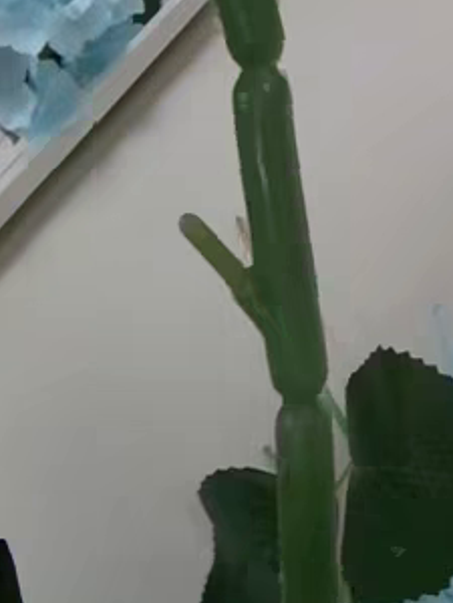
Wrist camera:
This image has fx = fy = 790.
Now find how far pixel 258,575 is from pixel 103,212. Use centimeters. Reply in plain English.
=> distance from pixel 103,212 to pixel 258,575 is roughly 31.4 cm
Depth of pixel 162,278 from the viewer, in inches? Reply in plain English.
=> The distance between the lens and pixel 162,278 is 20.7 in.
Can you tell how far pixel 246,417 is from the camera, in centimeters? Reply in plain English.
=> In camera coordinates, pixel 246,417 has a depth of 43.9 cm.
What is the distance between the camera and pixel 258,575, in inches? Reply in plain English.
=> From the viewpoint of this photo, pixel 258,575 is 14.4 in away.
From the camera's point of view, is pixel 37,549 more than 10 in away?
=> Yes
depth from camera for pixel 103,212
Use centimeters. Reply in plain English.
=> Pixel 103,212 appears at a camera distance of 59.6 cm.
